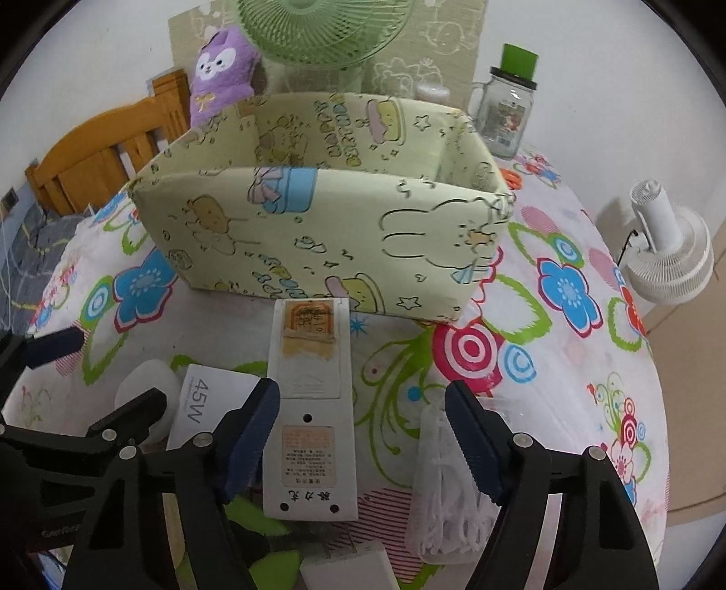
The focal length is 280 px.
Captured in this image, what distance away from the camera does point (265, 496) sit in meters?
0.10

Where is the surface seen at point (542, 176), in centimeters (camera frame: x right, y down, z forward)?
(28.3, -20.9, 32.9)

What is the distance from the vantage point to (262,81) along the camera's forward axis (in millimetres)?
372

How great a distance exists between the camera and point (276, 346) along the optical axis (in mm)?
143

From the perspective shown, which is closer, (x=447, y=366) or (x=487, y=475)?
(x=487, y=475)

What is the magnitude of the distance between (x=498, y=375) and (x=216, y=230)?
7.15 inches

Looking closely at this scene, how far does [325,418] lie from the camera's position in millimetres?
124

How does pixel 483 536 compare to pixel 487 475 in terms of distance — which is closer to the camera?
pixel 487 475

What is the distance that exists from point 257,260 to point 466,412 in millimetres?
122

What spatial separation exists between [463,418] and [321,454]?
67mm

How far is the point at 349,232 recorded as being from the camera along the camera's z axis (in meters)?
0.11

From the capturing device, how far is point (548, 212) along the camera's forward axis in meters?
0.27

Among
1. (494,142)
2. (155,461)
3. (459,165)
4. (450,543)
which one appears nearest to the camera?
(155,461)

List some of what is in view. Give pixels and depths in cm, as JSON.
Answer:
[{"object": "long white box", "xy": [311, 418], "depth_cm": 12.6}, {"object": "paper-covered bin", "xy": [318, 245], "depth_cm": 12.4}]

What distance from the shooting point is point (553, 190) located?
1.004 feet

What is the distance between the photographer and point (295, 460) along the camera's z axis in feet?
0.37

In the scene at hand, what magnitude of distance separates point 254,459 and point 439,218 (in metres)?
0.11

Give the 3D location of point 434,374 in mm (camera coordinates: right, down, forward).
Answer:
(44, 38, 158)
